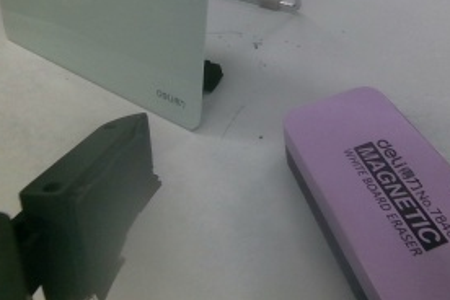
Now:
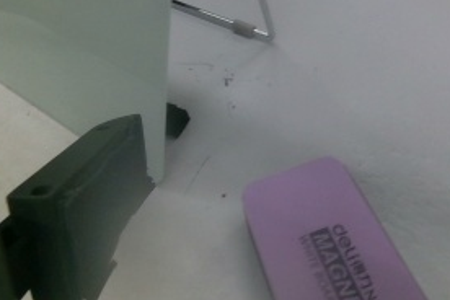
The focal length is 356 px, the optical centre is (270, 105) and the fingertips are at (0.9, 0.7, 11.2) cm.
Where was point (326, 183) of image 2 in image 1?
[367, 107]
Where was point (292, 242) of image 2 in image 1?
[338, 155]
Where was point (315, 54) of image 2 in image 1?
[341, 20]
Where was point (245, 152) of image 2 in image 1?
[279, 101]
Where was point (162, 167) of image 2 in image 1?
[199, 116]
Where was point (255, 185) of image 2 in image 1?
[297, 111]
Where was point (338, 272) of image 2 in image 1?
[387, 177]
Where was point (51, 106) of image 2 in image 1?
[89, 69]
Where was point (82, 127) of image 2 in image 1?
[119, 89]
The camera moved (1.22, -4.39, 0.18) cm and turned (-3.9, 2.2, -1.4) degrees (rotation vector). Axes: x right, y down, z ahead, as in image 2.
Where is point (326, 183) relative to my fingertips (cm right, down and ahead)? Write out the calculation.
Same point in image 1: (367, 107)
Lens distortion: small
Without the rotation = (367, 107) rotated by (3.9, -2.2, 1.4) degrees = (353, 85)
Disparity in y = 85 − 183 = -98 px
Pixels from centre = 85 − 105 = -20 px
Depth = (focal length × move down − pixels from centre × move ahead) ÷ disparity = (356 × (-4.39) − (-20) × 0.18) ÷ (-98) = (-1562.84 − (-3.6)) ÷ (-98) = -1559.24 ÷ (-98) = 15.9 cm
Right of the camera = (x − centre x) × depth ÷ focal length = (326 − 270) × 15.9 ÷ 356 = 2.5 cm
Down from the camera = (y − centre y) × depth ÷ focal length = (183 − 105) × 15.9 ÷ 356 = 3.5 cm
Offset = (right, down, depth) − fingertips = (2.5, 3.5, 15.9) − (0.9, 0.7, 11.2) = (1.6, 2.8, 4.7) cm
Between the fingers? no
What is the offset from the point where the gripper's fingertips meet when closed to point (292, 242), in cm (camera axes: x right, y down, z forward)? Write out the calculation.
Same point in image 1: (338, 155)
Lens distortion: small
Without the rotation = (338, 155) rotated by (3.9, -2.2, 1.4) degrees = (323, 132)
Disparity in y = 132 − 242 = -110 px
Pixels from centre = 132 − 105 = 27 px
Depth = (focal length × move down − pixels from centre × move ahead) ÷ disparity = (356 × (-4.39) − 27 × 0.18) ÷ (-110) = (-1562.84 − 4.86) ÷ (-110) = -1567.7 ÷ (-110) = 14.3 cm
Right of the camera = (x − centre x) × depth ÷ focal length = (292 − 270) × 14.3 ÷ 356 = 0.9 cm
Down from the camera = (y − centre y) × depth ÷ focal length = (242 − 105) × 14.3 ÷ 356 = 5.5 cm
Offset = (right, down, depth) − fingertips = (0.9, 5.5, 14.3) − (0.9, 0.7, 11.2) = (0.0, 4.8, 3.1) cm
Between the fingers? no
